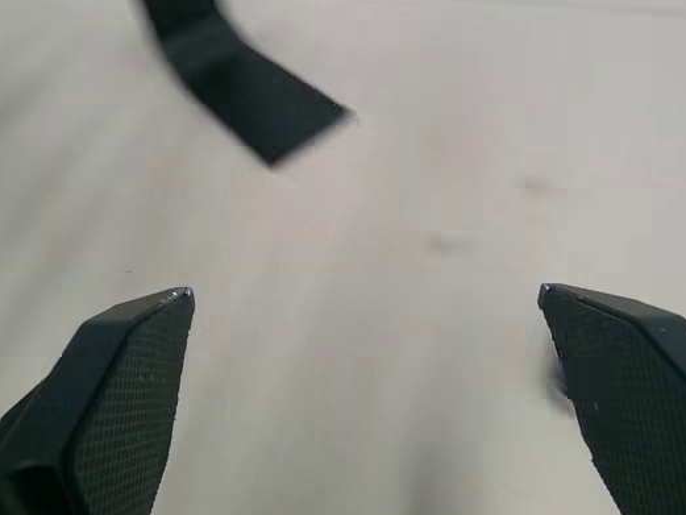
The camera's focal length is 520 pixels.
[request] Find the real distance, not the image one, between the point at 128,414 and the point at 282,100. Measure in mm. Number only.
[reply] 250
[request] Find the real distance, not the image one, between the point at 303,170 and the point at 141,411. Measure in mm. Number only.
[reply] 203
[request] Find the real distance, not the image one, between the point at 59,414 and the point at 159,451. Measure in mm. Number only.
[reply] 27
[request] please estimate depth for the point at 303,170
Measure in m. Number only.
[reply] 0.27
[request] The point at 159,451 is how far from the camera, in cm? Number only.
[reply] 8
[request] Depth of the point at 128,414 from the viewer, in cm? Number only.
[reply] 7
